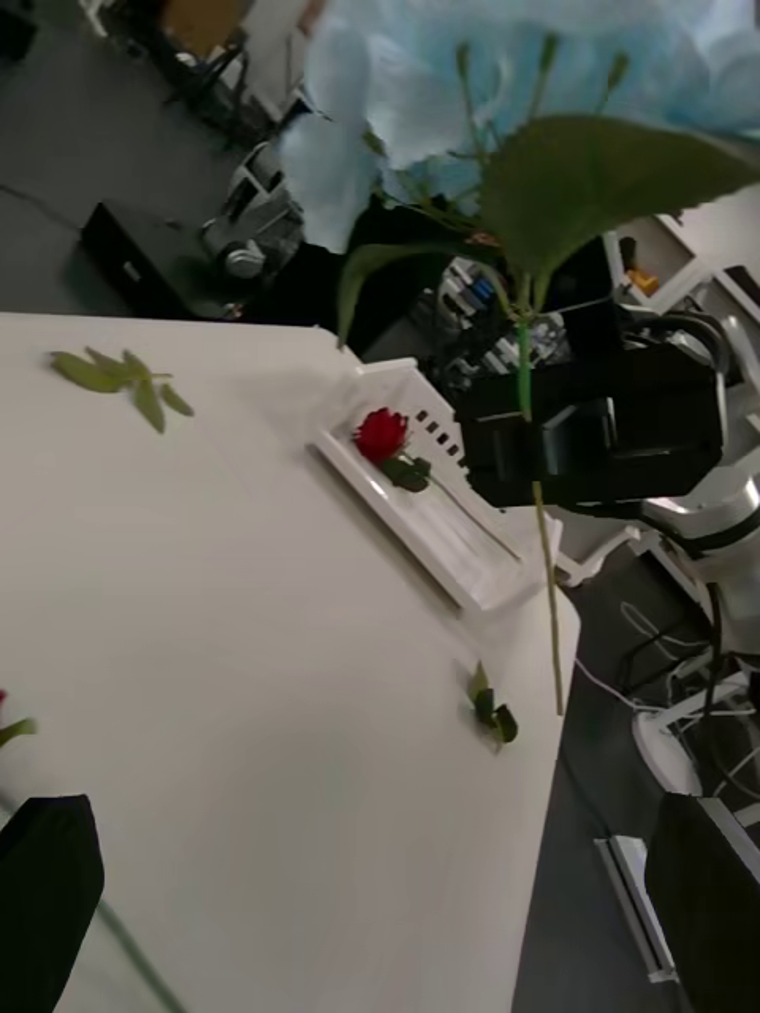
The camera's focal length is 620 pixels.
required jaw opening for the red flower at (x=379, y=437) (cm): 7
